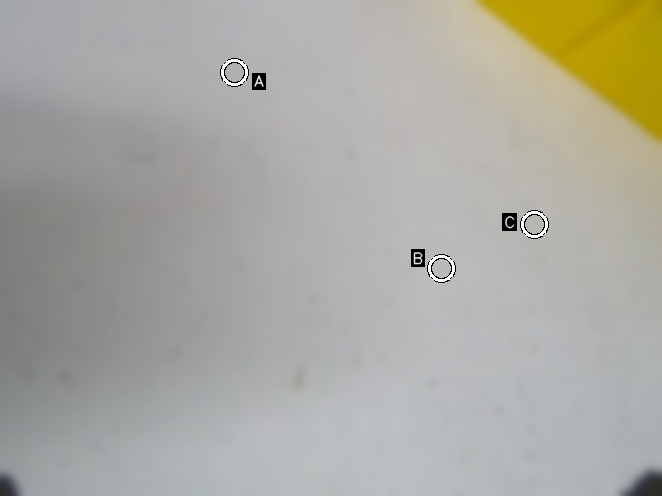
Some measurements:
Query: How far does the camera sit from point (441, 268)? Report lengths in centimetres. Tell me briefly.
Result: About 31.4cm.
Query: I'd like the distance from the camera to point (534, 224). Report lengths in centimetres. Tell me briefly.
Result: Approximately 35.8cm.
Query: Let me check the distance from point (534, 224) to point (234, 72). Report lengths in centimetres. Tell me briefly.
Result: ~19.1cm
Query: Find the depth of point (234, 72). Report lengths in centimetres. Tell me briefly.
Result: Roughly 28.4cm.
